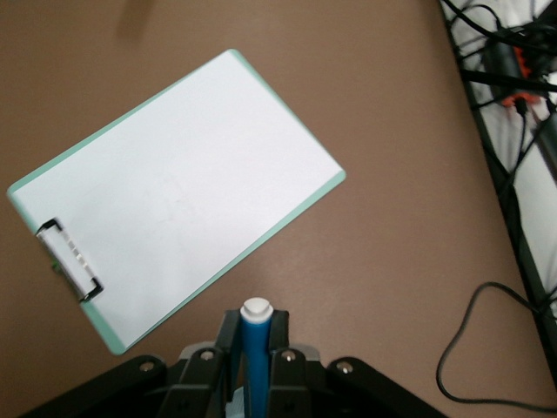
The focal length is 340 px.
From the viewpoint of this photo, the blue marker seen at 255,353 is 0.155 m away.
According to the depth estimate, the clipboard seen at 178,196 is 0.373 m from the camera.
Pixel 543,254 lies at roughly 0.387 m from the camera.
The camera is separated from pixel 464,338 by 0.351 m.
